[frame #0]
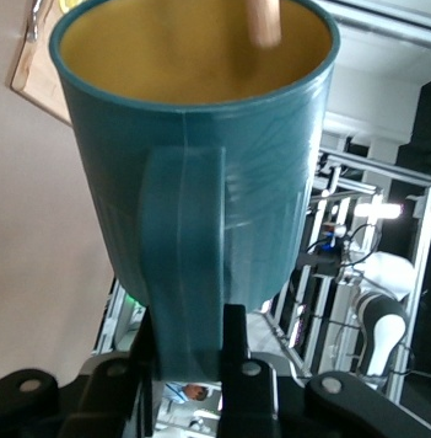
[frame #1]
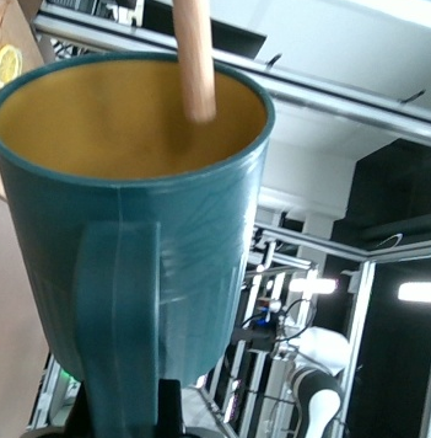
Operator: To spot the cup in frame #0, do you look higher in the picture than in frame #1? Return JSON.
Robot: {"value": "yes"}
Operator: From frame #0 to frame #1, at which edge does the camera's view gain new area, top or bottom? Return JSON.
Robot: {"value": "top"}
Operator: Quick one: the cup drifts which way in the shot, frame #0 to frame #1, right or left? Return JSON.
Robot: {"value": "left"}
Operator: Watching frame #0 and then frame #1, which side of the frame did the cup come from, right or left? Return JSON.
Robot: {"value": "right"}
